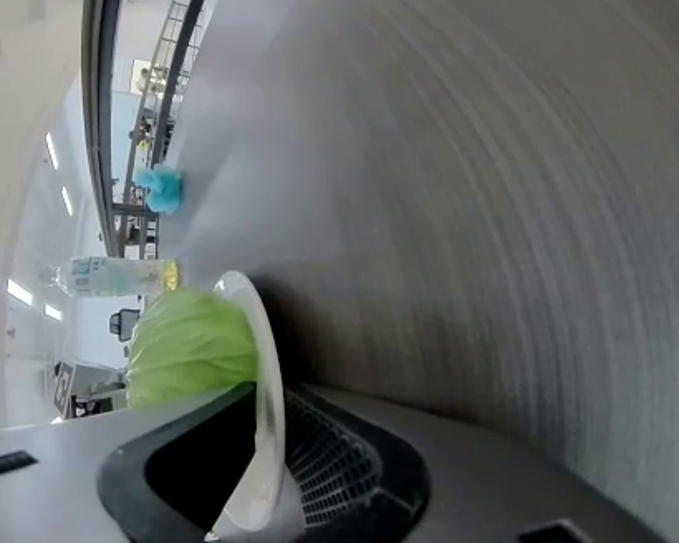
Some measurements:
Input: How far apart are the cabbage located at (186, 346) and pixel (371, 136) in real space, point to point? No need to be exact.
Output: roughly 5 inches
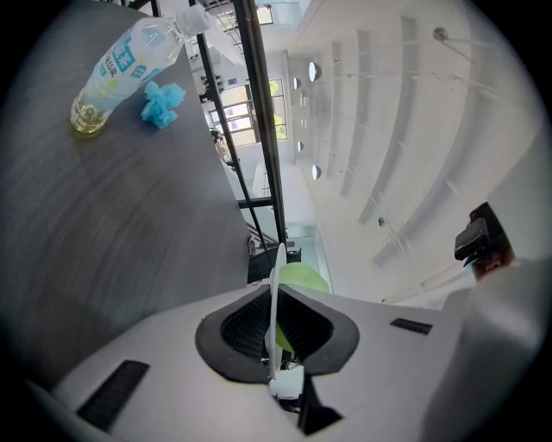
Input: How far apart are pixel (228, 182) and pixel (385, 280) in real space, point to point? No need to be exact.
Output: roughly 160 inches
